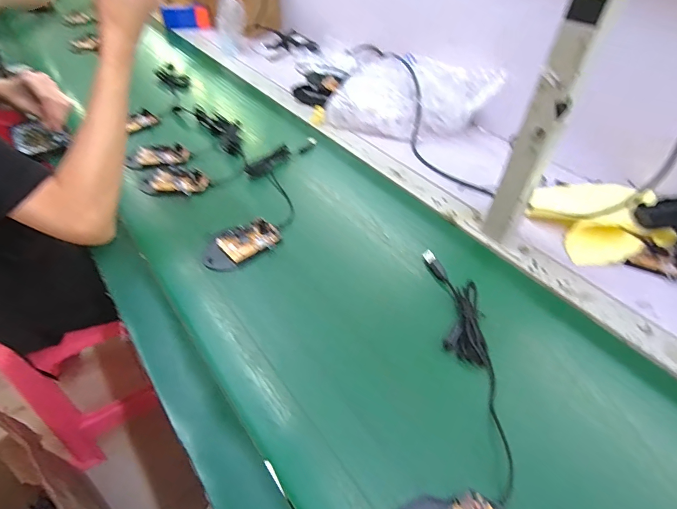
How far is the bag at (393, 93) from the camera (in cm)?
76.6
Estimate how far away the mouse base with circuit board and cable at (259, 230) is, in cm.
61.0
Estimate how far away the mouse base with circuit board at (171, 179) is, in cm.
62.0
